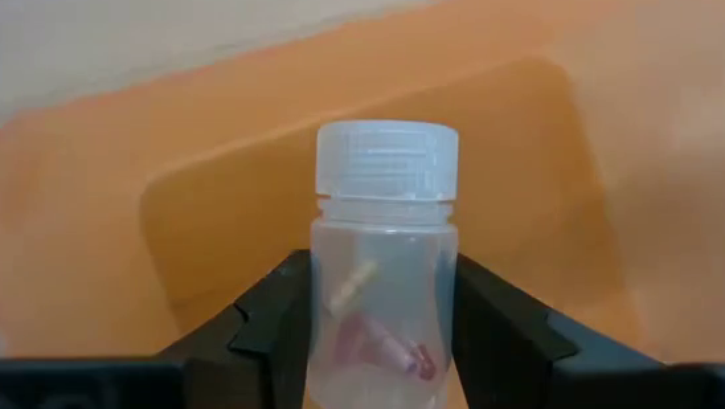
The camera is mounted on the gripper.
[request] Depth-wise, the spot at (577, 73) or the spot at (443, 344): which comes first? Tell me briefly.
[reply] The spot at (443, 344) is nearer the lens.
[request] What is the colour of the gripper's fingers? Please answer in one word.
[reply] Black
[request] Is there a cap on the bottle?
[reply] Yes, the bottle has a cap on it.
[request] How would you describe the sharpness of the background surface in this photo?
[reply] The background surface appears soft and blurred.
[request] Estimate how far from the lens the spot at (102, 19) is. Tell me briefly.
[reply] 12.8 centimetres, roughly.
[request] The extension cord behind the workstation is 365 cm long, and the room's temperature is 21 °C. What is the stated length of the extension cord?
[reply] The extension cord is stated to be 365 cm long.
[request] Which is closer to the camera if you compare the spot at (70, 185) and the translucent white-capped pill bottle at (384, 295)? Use a full sentence.
[reply] The translucent white-capped pill bottle at (384, 295) is nearer the lens.
[request] what is distance of the spot at (376, 142) to the camera
Tell me briefly.
[reply] It's about 9.2 centimetres away.
